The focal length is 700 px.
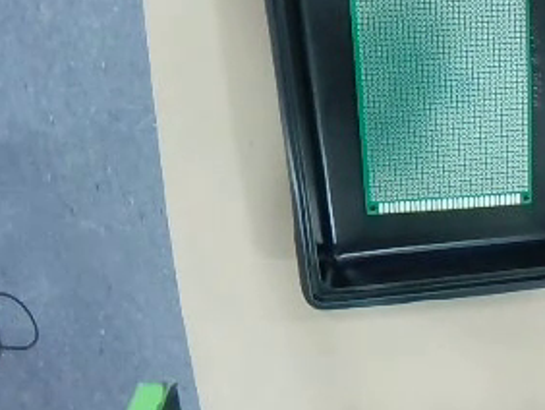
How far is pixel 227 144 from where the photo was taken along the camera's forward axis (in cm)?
33.0

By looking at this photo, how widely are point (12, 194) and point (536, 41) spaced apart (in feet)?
4.114

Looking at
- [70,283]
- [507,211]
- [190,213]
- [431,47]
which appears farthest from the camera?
[70,283]

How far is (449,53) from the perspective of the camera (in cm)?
29.6

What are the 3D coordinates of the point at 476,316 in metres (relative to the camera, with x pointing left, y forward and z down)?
(-0.103, 0.343, 0.058)

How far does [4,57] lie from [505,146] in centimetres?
116.7

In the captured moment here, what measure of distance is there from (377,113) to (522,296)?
0.399 ft

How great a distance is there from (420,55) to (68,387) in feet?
4.631

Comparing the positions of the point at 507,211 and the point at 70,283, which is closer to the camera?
the point at 507,211

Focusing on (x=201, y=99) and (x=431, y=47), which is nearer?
(x=431, y=47)

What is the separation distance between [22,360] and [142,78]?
28.72 inches

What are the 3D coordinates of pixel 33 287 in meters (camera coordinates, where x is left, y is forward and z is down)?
(0.514, 1.429, 0.176)

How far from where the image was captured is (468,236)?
32.5 centimetres

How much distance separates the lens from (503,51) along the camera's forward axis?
11.51 inches

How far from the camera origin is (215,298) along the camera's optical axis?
361 mm

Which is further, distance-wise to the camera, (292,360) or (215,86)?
(292,360)

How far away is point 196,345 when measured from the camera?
0.373m

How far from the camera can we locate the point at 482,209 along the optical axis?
0.319m

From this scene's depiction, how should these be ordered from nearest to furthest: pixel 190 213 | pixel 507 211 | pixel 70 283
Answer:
pixel 507 211 < pixel 190 213 < pixel 70 283

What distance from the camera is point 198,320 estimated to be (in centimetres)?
36.7

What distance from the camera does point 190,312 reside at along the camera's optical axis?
0.366 meters

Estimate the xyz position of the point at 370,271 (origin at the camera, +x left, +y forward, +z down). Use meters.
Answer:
(-0.045, 0.324, 0.032)

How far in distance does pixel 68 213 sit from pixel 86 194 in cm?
6.1
